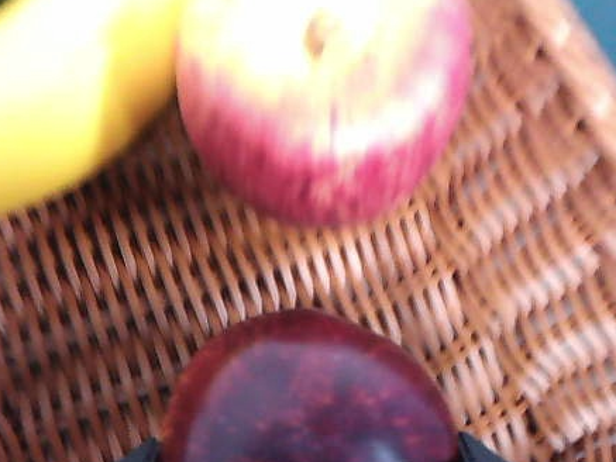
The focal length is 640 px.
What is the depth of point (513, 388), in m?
0.183
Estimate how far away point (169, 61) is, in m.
0.163
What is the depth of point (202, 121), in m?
0.145
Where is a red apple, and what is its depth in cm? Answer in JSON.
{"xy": [323, 71], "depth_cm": 13.3}
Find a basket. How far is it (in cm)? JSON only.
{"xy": [551, 275], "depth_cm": 16.7}
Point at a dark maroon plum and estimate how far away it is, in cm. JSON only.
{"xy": [310, 437], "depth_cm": 10.1}
